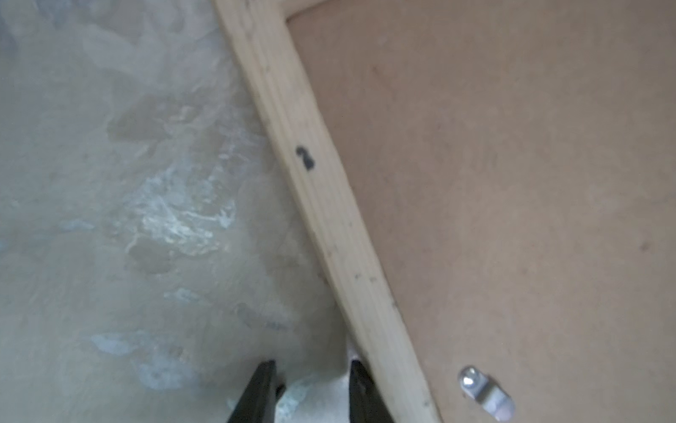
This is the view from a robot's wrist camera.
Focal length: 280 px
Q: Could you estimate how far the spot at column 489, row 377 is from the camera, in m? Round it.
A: 0.10
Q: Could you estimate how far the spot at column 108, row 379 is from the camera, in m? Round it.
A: 0.09
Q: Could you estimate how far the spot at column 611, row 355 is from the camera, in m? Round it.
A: 0.11
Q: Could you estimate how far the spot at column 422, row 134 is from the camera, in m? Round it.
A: 0.09
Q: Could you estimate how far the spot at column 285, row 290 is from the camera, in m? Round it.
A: 0.10
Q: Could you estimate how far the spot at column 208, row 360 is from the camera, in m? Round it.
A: 0.09
